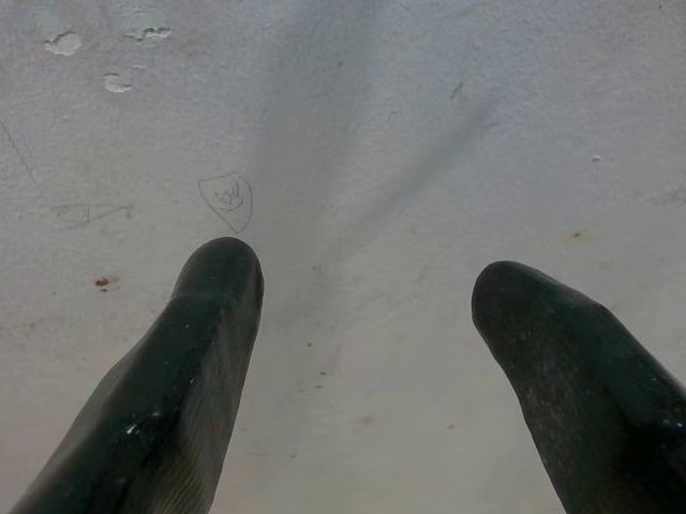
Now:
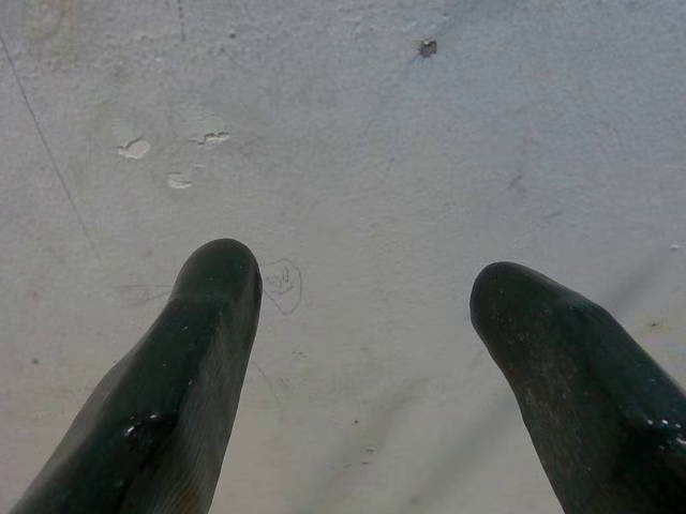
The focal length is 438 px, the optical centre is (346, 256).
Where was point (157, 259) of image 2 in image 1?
[96, 174]
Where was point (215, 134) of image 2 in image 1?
[155, 29]
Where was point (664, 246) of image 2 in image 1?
[587, 157]
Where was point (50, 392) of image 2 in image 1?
out of view
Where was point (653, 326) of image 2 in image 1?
[576, 236]
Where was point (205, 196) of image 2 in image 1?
[146, 102]
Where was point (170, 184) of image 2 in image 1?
[107, 87]
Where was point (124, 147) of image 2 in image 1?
[52, 41]
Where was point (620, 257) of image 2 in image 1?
[550, 168]
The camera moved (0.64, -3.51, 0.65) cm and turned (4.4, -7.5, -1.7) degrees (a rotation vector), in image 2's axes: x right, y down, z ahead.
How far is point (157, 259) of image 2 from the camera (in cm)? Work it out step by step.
Same point in image 1: (96, 174)
Lens distortion: small
Corrected for the turn = (96, 174) rotated by (-4.4, 7.5, 1.7) degrees = (171, 206)
Parallax in y = 206 - 259 = -53 px
Pixels from centre = 206 - 256 = -50 px
Depth = (focal length · move down - pixels from centre · move ahead) / parallax = (438 · (-3.51) - (-50) · 0.65) / (-53) = (-1537.38 - (-32.5)) / (-53) = -1504.88 / (-53) = 28.4 cm
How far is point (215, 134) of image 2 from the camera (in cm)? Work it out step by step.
Same point in image 1: (155, 29)
Lens distortion: small
Corrected for the turn = (155, 29) rotated by (-4.4, 7.5, 1.7) degrees = (231, 75)
Parallax in y = 75 - 134 = -59 px
Pixels from centre = 75 - 256 = -181 px
Depth = (focal length · move down - pixels from centre · move ahead) / parallax = (438 · (-3.51) - (-181) · 0.65) / (-59) = (-1537.38 - (-117.65)) / (-59) = -1419.73 / (-59) = 24.1 cm
